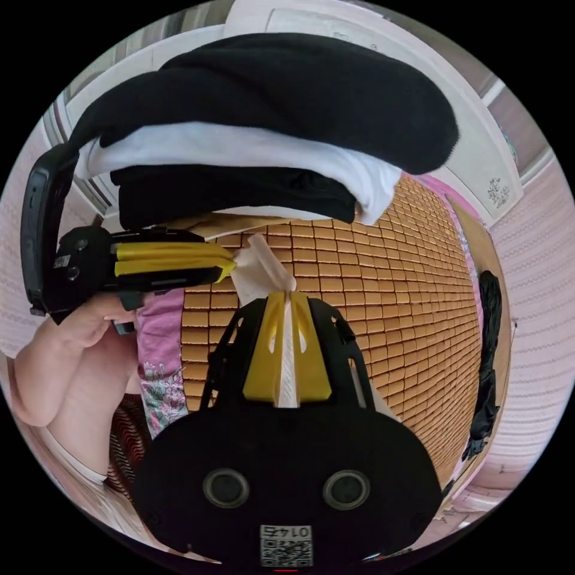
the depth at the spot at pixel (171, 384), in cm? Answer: The camera is 17 cm from the spot at pixel (171, 384).
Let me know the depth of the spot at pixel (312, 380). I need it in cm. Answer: The depth is 6 cm.
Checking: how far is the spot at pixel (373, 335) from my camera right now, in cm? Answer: That's 24 cm.
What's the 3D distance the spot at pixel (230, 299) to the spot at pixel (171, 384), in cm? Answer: approx 14 cm
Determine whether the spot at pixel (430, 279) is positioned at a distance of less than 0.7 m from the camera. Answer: yep
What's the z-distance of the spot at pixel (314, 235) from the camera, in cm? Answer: Its depth is about 26 cm.
